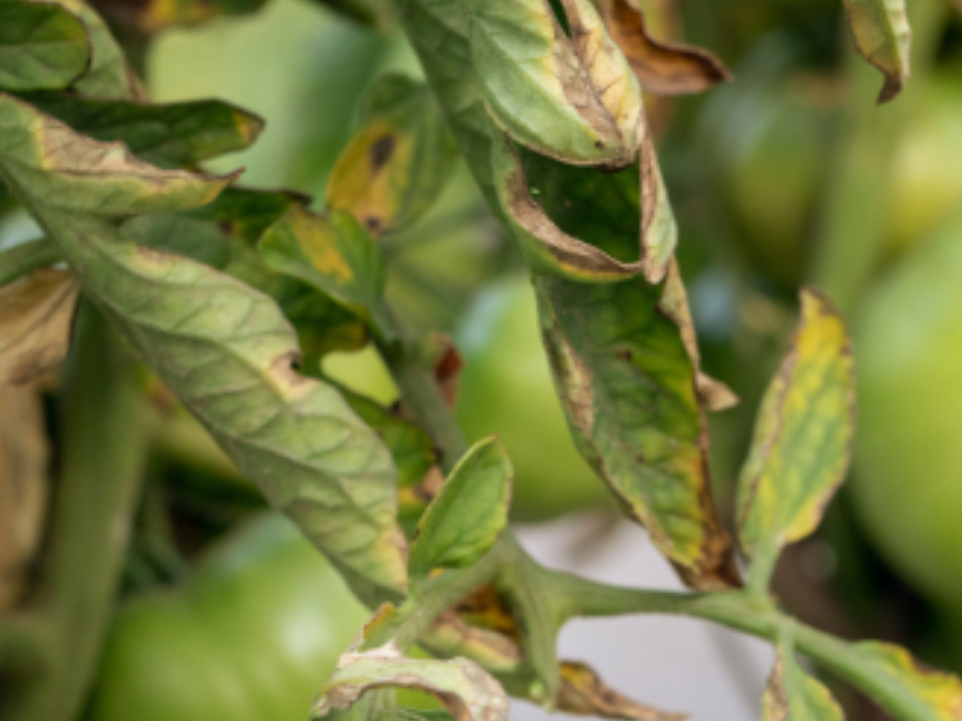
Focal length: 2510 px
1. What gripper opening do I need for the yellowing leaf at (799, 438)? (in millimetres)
15 millimetres
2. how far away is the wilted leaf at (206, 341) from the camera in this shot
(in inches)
13.2 inches
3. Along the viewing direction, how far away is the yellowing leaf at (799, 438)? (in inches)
15.6 inches
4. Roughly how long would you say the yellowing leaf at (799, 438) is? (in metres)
0.045 metres
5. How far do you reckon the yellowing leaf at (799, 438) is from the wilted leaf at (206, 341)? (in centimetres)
10.4 centimetres
